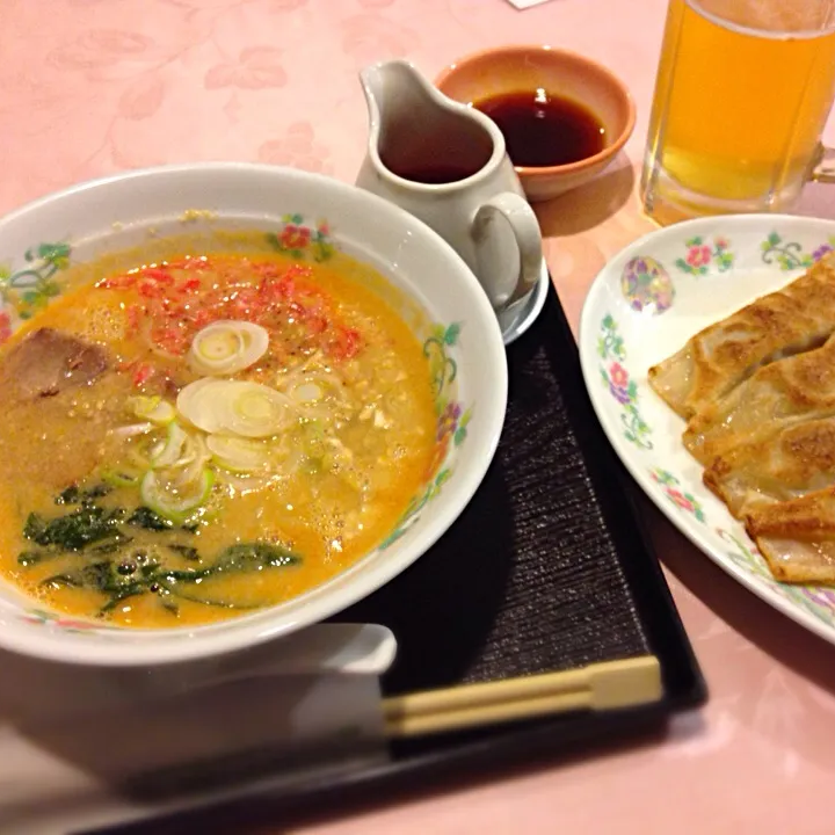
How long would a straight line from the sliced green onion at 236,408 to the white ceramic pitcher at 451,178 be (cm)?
12.9 centimeters
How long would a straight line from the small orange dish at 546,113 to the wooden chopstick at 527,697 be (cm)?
28.6 centimeters
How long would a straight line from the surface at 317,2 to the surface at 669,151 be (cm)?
24.5 centimeters
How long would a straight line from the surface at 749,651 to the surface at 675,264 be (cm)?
17.7 centimeters
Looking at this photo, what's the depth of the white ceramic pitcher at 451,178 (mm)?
398 millimeters
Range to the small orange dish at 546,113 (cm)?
47.6 centimeters
